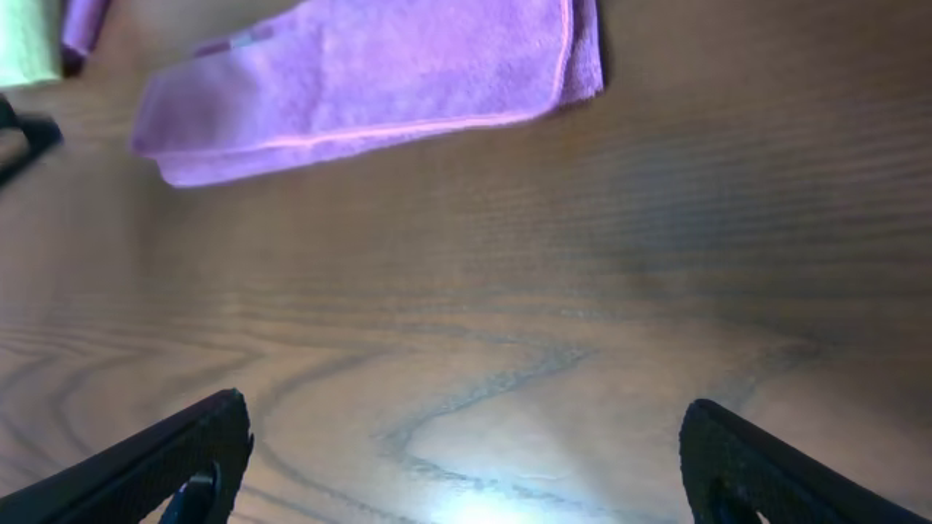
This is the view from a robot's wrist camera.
> What is the up/down distance the TCP must travel in the tool frame to align with the lilac cloth at (351, 77)? Give it in mm.
up 53 mm
> What lateral offset do the fingertips have to make up to be aligned with the lilac cloth at (351, 77)? Give it in mm.
left 66 mm
> If the hand keeps moving straight where it points, how far until the fingertips are level with the lilac cloth at (351, 77)? Give it in mm.
224 mm
